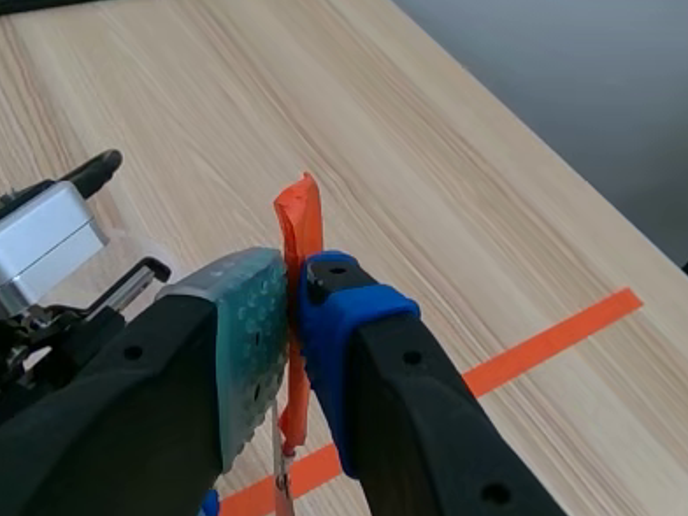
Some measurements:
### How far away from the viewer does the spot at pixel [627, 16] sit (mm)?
885

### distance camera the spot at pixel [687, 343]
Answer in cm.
53.1

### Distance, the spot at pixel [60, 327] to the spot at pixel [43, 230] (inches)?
2.2

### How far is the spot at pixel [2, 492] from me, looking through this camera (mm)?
63

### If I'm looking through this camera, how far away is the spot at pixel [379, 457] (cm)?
9.0

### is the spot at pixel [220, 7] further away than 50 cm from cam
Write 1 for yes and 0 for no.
1

